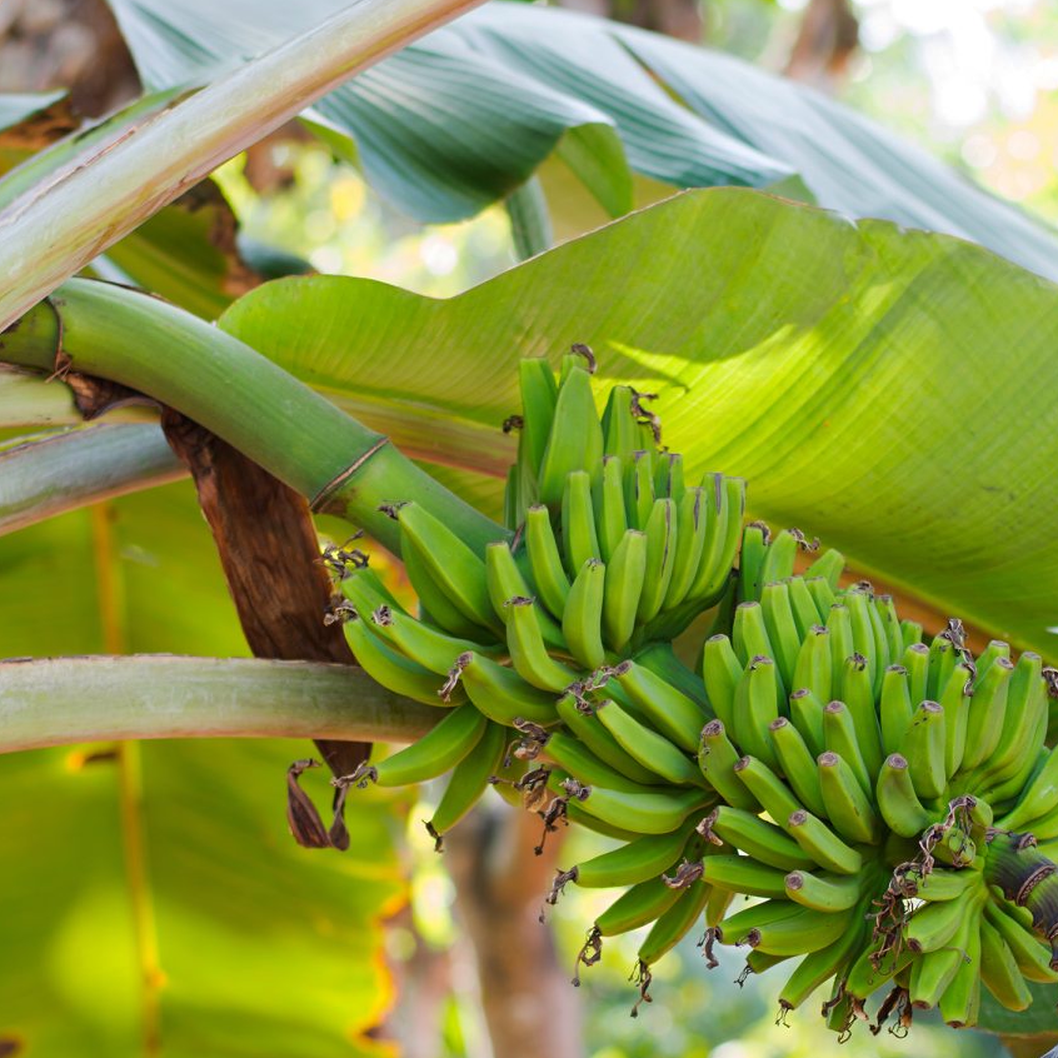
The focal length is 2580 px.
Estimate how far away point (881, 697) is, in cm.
169.4
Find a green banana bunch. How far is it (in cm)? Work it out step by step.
Position in the image: (733, 738)
Opposite edges: (395, 514), (1044, 953)
Size in pixels = √((1044 - 395)² + (953 - 514)²) = 784 px
Real size ≈ 52.6 cm
Depth = focal length · real size / size in pixels = 2580 · 52.6 / 784 = 173.1 cm
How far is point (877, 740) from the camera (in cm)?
169.6
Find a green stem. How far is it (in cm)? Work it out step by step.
Position in the image: (240, 402)
Opposite edges: (48, 303), (497, 537)
Size in pixels = √((497 - 48)² + (537 - 303)²) = 506 px
Real size ≈ 35.7 cm
Depth = focal length · real size / size in pixels = 2580 · 35.7 / 506 = 182.0 cm
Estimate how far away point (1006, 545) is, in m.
2.113
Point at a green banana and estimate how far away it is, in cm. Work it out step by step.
Position in the image: (1019, 727)
Opposite edges: (1001, 794), (1037, 657)
Size in pixels = √((1037 - 1001)² + (794 - 657)²) = 142 px
Real size ≈ 9.4 cm
Depth = focal length · real size / size in pixels = 2580 · 9.4 / 142 = 170.8 cm
